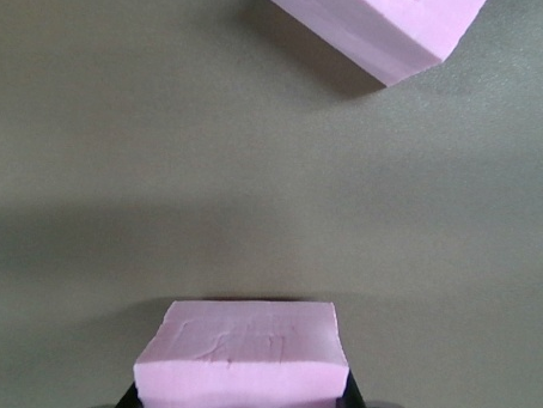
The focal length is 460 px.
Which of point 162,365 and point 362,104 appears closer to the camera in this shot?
point 162,365

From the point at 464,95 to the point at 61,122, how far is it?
0.168m

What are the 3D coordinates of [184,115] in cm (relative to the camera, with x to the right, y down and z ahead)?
(-3.5, -3.6, 19.0)

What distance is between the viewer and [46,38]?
186 millimetres

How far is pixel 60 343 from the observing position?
0.201m

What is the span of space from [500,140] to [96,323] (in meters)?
0.191

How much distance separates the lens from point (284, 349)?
0.129 metres

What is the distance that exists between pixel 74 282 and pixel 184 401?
0.324 ft

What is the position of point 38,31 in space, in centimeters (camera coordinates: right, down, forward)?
(-9.3, -6.9, 18.6)

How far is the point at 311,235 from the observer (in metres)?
0.198

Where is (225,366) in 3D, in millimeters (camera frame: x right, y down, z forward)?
(-12, 43, 121)

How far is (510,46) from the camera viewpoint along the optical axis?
191mm

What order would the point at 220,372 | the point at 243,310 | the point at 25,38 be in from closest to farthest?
1. the point at 220,372
2. the point at 243,310
3. the point at 25,38

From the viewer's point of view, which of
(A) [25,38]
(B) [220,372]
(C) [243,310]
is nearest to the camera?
(B) [220,372]

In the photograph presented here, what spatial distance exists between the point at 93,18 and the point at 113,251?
0.313 ft

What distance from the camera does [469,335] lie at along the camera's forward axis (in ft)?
0.673

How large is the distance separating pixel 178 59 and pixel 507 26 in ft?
0.447

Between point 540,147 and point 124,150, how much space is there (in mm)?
176

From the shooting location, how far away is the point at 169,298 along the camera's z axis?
0.654 feet

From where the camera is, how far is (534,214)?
200mm

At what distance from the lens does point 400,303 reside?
0.665 feet

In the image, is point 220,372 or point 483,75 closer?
point 220,372

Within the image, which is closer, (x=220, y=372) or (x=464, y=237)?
(x=220, y=372)
